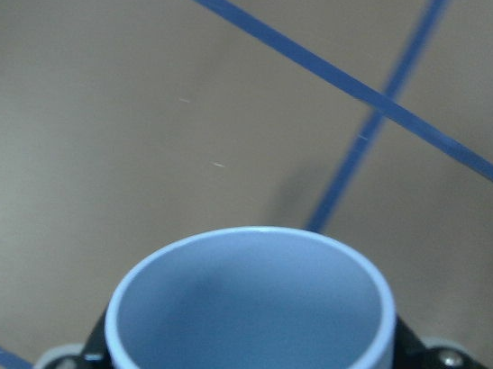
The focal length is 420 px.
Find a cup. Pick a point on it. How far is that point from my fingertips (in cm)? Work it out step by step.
Where the fingertips would meet: pixel (241, 303), depth ≈ 16.0 cm
Cup: pixel (261, 292), depth ≈ 15.2 cm
Forward = object depth - fingertip depth = 15.2 - 16.0 = -0.8 cm
Right of the fingertips ≈ 0.7 cm
Down from the fingertips ≈ -0.7 cm
Straight-line distance = √(forward² + right² + down²) = √((-0.8)² + 0.7² + (-0.7)²) = 1.3 cm
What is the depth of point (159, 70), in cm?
24.6
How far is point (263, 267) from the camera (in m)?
0.16
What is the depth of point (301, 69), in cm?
25.2
